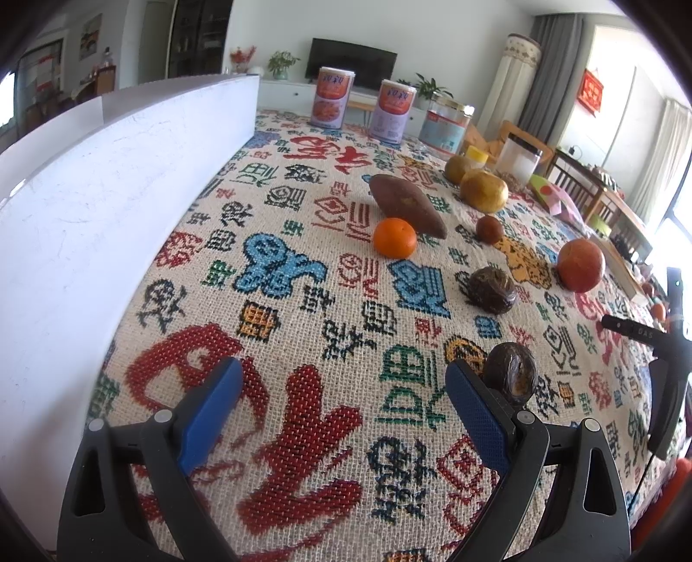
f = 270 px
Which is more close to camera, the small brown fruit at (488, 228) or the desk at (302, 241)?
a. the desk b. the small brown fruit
a
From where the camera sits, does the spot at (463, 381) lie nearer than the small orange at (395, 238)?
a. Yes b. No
a
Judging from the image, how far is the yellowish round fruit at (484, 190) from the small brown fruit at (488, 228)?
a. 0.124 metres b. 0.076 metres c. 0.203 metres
b
